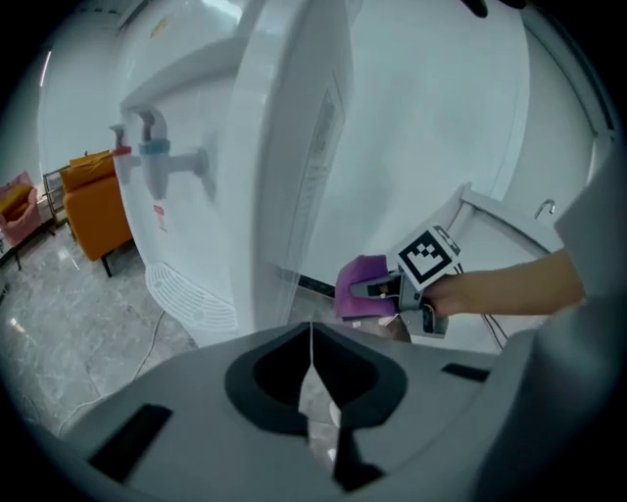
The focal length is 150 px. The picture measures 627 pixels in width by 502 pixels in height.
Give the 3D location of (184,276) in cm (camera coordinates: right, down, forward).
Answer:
(-23.9, 4.7, 22.1)

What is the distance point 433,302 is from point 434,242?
9.1cm

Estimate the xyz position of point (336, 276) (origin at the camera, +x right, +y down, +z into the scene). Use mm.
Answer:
(122, 139, 766)

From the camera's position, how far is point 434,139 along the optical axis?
0.366m

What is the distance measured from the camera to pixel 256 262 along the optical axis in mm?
117

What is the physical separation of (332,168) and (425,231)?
467 mm

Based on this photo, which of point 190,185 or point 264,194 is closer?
point 264,194

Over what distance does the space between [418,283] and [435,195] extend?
20.76 inches

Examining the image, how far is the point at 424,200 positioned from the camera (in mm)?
484

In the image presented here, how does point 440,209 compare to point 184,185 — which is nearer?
point 184,185

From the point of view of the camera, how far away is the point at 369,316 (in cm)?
25.2

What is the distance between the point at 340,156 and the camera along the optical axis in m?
0.487

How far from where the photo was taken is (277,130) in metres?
0.073

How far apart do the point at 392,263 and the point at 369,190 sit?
1.154 feet

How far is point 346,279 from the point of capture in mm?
297

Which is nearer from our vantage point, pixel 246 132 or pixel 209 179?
pixel 246 132

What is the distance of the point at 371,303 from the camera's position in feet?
0.807
